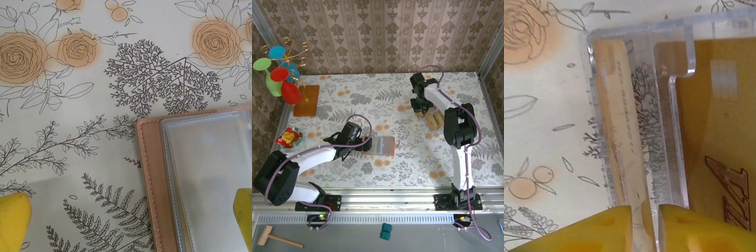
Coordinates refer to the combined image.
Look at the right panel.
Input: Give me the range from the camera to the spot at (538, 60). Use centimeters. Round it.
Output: about 12 cm
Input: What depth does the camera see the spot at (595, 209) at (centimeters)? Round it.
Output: about 14 cm
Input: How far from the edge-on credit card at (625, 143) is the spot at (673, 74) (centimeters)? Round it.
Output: about 3 cm
